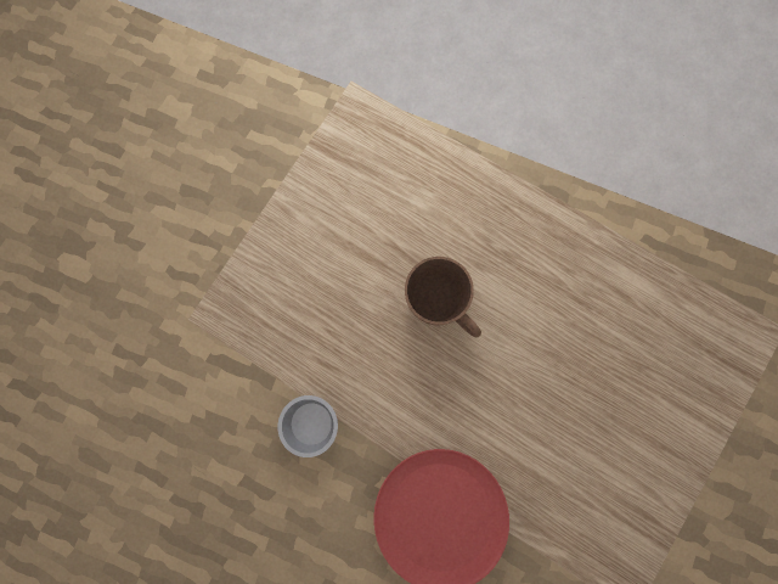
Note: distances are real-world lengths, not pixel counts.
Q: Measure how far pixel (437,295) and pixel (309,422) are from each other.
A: Approx. 220 mm
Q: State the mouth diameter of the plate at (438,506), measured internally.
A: Approx. 152 mm
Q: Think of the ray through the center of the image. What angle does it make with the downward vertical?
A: Approx. 9 degrees
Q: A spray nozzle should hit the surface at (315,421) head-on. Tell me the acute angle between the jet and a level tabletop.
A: Approx. 90 degrees
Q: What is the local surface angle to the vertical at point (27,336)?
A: Approx. 90 degrees
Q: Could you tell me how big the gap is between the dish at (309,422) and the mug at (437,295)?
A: Approx. 144 mm
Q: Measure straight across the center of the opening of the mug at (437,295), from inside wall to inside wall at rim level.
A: Approx. 71 mm
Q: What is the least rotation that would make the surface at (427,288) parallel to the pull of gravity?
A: Approx. 90 degrees
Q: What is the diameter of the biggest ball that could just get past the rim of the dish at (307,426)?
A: Approx. 61 mm
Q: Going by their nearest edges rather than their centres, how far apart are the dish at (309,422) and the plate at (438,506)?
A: Approx. 75 mm
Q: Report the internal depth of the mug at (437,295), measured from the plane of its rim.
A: Approx. 62 mm
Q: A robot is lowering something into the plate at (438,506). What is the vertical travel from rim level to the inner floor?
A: Approx. 9 mm
